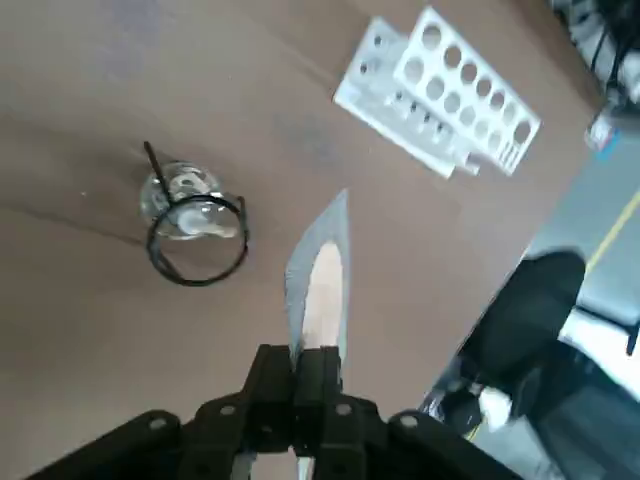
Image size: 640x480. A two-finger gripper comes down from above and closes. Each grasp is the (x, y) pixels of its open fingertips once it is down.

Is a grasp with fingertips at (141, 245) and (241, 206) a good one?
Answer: Yes

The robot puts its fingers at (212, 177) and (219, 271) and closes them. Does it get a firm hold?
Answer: Yes

